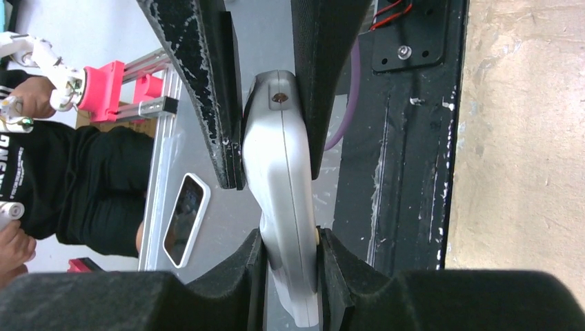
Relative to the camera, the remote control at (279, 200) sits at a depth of 8.6cm.
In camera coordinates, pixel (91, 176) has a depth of 91.0cm.
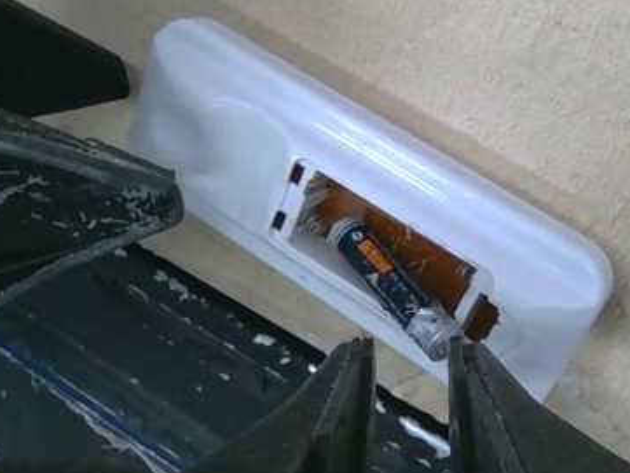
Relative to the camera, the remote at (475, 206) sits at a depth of 16.8cm.
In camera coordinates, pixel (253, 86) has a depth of 18.8cm.
